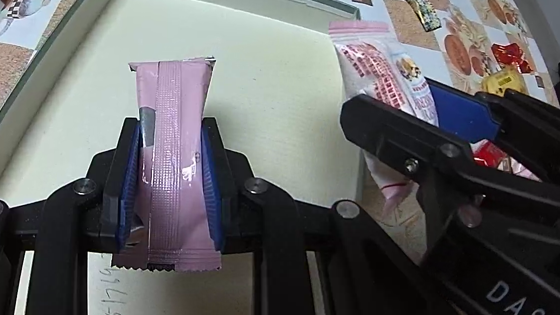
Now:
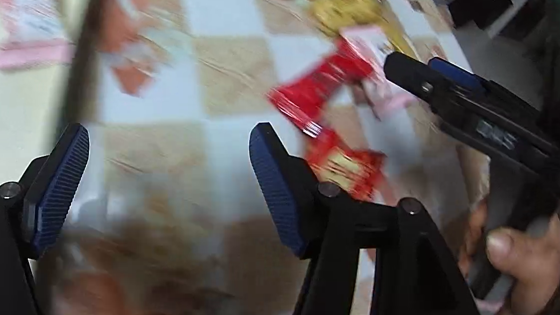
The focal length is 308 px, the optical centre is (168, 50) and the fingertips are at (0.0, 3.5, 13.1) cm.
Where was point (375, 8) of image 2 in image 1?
[521, 87]
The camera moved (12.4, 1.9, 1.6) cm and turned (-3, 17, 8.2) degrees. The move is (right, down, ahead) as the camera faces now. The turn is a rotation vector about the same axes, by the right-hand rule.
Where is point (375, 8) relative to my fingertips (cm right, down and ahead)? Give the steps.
Same point in image 1: (521, 87)
Lens distortion: too large to triangulate
Estimated depth ≈ 24.0 cm
Right of the camera ≈ 19.6 cm
Down from the camera ≈ -4.0 cm
Offset = (right, down, depth) − fingertips = (19.6, -4.0, 24.0) − (0.0, 3.5, 13.1) = (19.6, -7.5, 10.9) cm
Between the fingers? no
